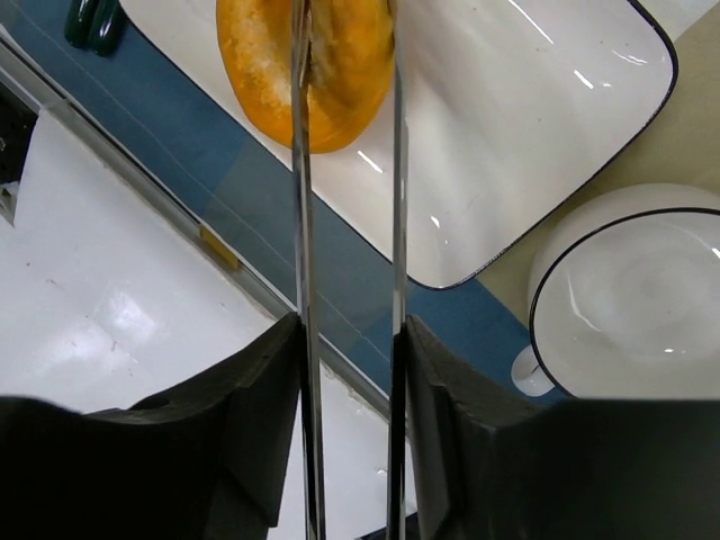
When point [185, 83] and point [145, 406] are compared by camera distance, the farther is point [185, 83].
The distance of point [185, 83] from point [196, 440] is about 0.264 metres.
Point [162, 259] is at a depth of 0.329 metres.
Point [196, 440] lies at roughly 0.062 metres from the camera.
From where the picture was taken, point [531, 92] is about 0.199 metres away.
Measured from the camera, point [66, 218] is 0.347 metres away.
